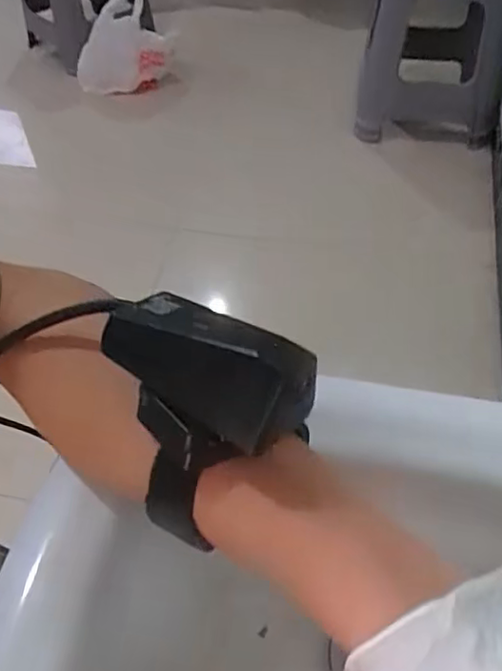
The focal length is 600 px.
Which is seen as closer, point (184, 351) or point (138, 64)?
point (184, 351)

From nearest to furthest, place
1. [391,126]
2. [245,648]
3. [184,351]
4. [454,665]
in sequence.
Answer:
[454,665], [184,351], [245,648], [391,126]

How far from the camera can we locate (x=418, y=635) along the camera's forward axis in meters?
0.163

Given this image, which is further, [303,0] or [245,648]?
[303,0]

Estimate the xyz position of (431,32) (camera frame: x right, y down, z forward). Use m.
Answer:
(0.502, -0.839, 1.738)

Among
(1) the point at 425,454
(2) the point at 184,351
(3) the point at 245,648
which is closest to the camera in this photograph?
(2) the point at 184,351

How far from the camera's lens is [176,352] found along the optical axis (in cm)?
19.3

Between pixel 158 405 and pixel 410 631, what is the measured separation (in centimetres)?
10.1

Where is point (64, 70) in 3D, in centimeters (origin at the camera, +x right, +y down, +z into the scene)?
(-55.5, -78.4, 183.5)

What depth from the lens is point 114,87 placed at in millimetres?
1812

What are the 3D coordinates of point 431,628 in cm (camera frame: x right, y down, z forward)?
(5.0, 8.1, 16.3)

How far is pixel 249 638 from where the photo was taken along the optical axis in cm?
37.8

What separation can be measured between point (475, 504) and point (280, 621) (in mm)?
173

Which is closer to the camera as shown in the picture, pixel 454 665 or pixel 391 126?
pixel 454 665

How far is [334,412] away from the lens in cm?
29.0

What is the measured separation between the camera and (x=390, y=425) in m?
0.286

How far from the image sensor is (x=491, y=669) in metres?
0.155

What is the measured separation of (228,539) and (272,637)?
0.218m

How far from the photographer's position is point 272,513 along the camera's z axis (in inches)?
7.68

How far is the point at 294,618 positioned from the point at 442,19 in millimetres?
1739

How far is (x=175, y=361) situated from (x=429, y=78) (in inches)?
75.03

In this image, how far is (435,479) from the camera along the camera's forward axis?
0.280 metres
